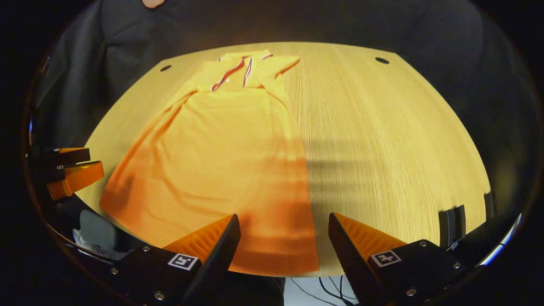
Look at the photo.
Camera-to-pixel (388, 79) range? No need to be exact.
35 centimeters
From the camera's point of view, how much farther is pixel (198, 32) than pixel (319, 122)? No need to be exact.
23 centimeters
Distance, pixel (363, 58) to pixel (417, 192)? No need to be exact.
49 centimeters
Does pixel (380, 110) appear closer to the camera than pixel (417, 192) in this picture?
No
Pixel (326, 134) or pixel (363, 58), which one's closer?
Pixel (326, 134)
